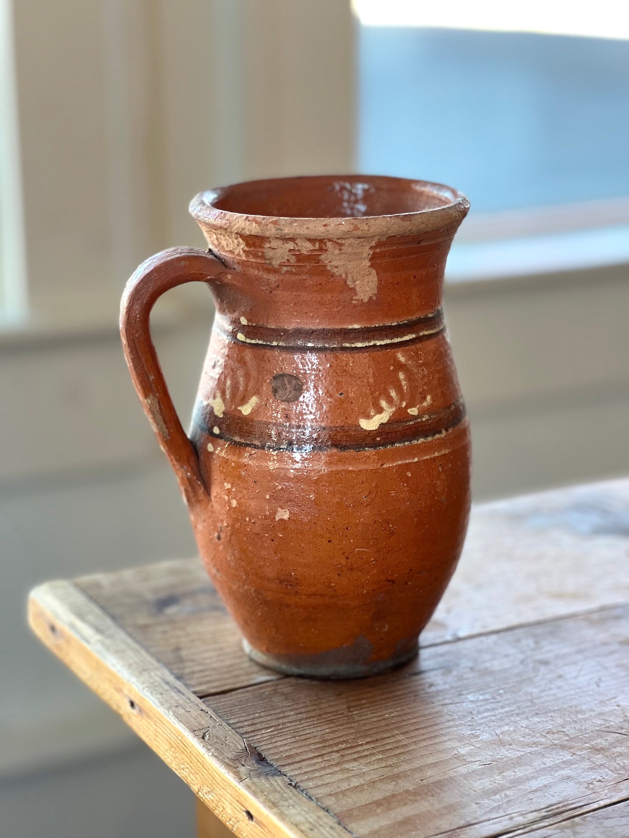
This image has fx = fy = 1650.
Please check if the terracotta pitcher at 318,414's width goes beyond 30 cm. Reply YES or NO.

NO.

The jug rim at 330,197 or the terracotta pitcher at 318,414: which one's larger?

The terracotta pitcher.

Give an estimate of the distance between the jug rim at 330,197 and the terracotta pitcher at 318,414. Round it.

13 cm.

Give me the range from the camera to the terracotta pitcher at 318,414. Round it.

70 cm.

